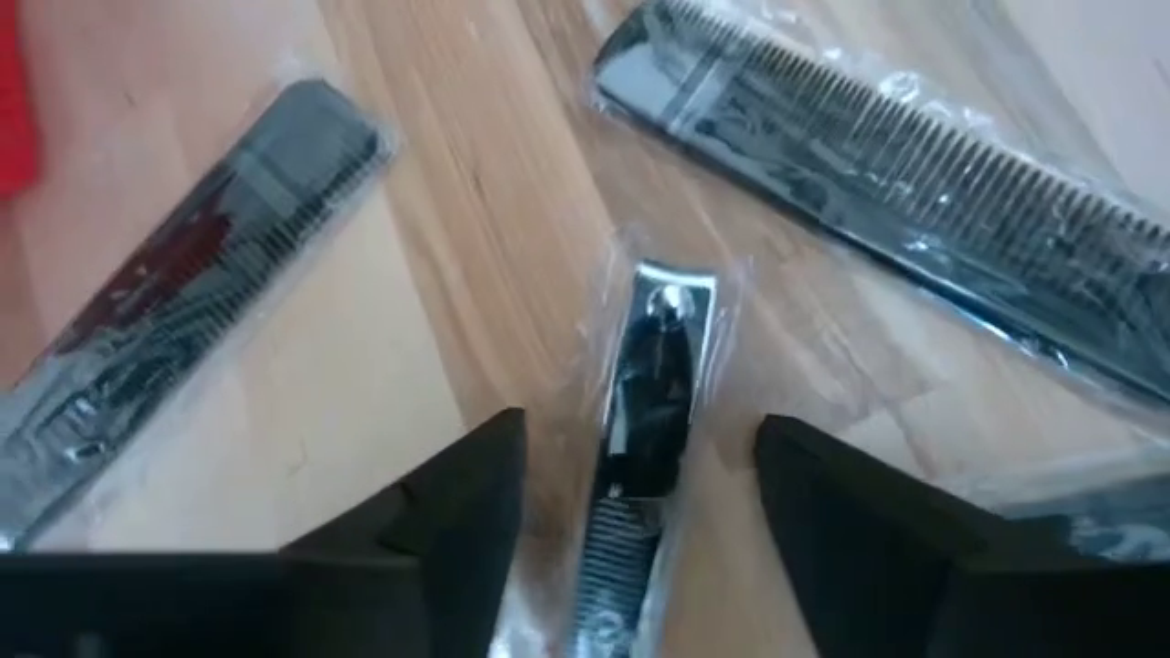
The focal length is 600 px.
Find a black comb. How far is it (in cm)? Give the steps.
Position in the image: (1000, 234)
Edge pixels: (869, 255), (940, 121)
Apparent size = sqrt((940 - 869)^2 + (255 - 121)^2) = 152 px
True size ≈ 2.9 cm
Distance = focal length * true size / apparent size = 600 * 2.9 / 152 = 11.4 cm
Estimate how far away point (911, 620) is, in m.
0.064
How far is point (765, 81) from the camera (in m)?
0.118
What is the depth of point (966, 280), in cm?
10.5
